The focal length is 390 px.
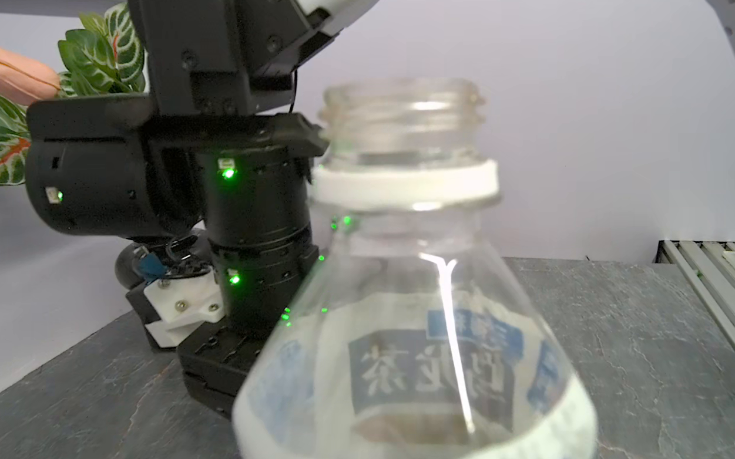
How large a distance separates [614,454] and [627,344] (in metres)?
0.131

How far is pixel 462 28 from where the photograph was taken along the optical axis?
1.794 feet

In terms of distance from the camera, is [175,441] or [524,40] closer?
[175,441]

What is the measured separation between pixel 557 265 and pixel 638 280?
0.099 metres

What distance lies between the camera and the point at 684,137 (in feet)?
1.619

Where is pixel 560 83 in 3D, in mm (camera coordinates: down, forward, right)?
(-190, 524, 270)

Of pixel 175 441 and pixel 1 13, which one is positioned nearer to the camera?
pixel 175 441

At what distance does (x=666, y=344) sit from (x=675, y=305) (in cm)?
7.8

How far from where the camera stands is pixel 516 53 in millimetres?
532

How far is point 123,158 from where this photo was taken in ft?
0.633

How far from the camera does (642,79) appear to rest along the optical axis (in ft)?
1.606

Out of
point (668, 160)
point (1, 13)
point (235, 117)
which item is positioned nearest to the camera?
point (235, 117)

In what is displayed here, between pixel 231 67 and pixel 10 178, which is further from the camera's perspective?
pixel 10 178

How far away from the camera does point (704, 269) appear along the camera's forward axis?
1.489 feet

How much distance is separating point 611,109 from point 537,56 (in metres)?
0.123

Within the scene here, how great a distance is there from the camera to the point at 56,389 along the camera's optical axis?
434mm

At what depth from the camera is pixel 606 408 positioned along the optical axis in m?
0.295

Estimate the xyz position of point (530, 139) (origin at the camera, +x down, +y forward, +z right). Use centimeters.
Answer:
(-12.4, 56.1, 24.2)

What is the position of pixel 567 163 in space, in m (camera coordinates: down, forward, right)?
(-0.091, 0.554, 0.297)

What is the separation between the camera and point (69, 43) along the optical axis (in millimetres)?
384

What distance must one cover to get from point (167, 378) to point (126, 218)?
27.6cm

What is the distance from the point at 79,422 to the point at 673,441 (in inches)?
19.37

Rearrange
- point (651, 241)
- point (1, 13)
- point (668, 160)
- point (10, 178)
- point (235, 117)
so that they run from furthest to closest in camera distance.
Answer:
1. point (651, 241)
2. point (668, 160)
3. point (1, 13)
4. point (10, 178)
5. point (235, 117)
